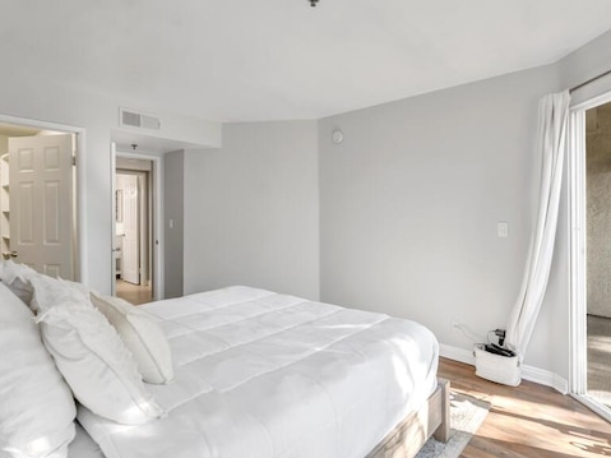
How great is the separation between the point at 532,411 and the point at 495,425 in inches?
13.8

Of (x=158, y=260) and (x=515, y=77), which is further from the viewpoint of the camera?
(x=158, y=260)

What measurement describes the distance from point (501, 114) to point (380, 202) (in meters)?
1.40

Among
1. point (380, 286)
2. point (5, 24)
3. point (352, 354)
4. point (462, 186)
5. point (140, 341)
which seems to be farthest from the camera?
point (380, 286)

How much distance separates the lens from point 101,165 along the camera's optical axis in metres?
3.54

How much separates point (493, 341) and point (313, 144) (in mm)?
2819

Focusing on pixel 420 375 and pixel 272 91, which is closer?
pixel 420 375

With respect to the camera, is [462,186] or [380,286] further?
[380,286]

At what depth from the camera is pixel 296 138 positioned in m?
4.23

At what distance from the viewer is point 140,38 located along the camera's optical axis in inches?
94.5

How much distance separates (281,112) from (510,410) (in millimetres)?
3514

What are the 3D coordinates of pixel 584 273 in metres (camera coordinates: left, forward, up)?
(-2.06, 2.38, -0.33)

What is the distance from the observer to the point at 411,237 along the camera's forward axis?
3.39m

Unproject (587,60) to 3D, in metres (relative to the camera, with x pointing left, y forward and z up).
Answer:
(-1.94, 2.16, 1.16)

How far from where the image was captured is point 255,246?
4.41 metres

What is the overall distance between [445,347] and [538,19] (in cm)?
267

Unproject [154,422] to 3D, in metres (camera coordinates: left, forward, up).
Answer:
(0.45, 1.15, -0.59)

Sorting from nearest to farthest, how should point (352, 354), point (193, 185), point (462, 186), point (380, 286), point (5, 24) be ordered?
point (352, 354) → point (5, 24) → point (462, 186) → point (380, 286) → point (193, 185)

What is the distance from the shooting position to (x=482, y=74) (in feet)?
8.96

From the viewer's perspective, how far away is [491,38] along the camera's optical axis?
85.0 inches

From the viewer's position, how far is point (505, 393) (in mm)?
2464

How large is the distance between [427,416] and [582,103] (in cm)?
229

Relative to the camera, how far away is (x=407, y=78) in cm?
290
